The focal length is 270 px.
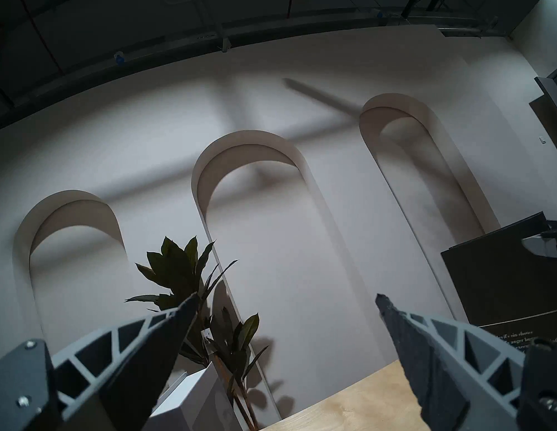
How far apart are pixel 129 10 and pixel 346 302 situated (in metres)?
4.09

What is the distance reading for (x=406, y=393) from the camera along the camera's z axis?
1.700 feet

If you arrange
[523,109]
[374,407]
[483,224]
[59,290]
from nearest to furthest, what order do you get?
1. [374,407]
2. [59,290]
3. [483,224]
4. [523,109]

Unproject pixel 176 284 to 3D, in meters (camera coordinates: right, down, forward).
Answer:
(-0.489, 0.325, 1.258)

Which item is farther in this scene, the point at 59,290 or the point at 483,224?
the point at 483,224

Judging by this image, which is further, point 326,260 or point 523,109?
point 523,109

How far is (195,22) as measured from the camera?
3548 mm

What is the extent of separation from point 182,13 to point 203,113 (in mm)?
2535

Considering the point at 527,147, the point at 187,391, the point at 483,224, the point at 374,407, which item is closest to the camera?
the point at 187,391

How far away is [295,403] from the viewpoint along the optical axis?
1561 millimetres

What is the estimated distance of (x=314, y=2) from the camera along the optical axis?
3884 millimetres

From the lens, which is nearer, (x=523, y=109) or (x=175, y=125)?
(x=175, y=125)

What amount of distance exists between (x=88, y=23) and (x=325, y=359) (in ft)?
14.47

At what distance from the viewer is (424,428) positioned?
0.38m

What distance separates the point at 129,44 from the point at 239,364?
13.641ft

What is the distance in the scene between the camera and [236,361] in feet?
4.39

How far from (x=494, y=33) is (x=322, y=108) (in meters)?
3.33

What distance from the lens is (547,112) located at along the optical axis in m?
2.63

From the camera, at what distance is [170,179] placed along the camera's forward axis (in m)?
1.75

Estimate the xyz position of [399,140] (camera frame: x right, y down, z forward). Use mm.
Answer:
(1038, -663, 2271)

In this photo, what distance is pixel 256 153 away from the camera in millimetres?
2089

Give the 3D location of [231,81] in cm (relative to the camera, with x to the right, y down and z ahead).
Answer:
(-36.0, -102.7, 205.4)

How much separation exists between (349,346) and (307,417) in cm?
122.4
